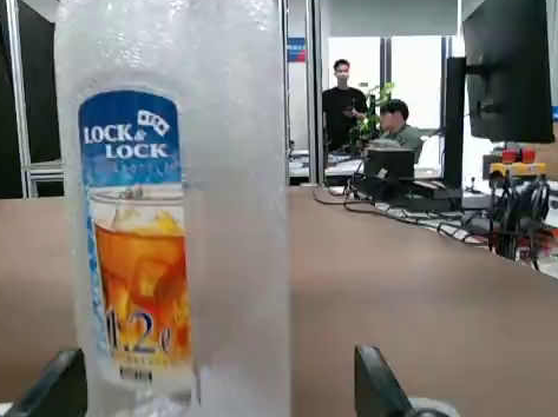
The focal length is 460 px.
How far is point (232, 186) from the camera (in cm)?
15.7
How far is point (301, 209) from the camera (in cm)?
102.2
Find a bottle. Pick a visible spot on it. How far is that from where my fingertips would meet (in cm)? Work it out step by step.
Where the fingertips would meet: pixel (224, 352), depth ≈ 15.6 cm
Bottle: pixel (168, 48), depth ≈ 14.6 cm
Forward = object depth − fingertip depth = 14.6 − 15.6 = -1.0 cm
Right of the fingertips ≈ -1.7 cm
Down from the fingertips ≈ -10.1 cm
Straight-line distance = √(forward² + right² + down²) = √((-1.0)² + (-1.7)² + (-10.1)²) = 10.3 cm
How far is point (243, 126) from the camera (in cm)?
15.8
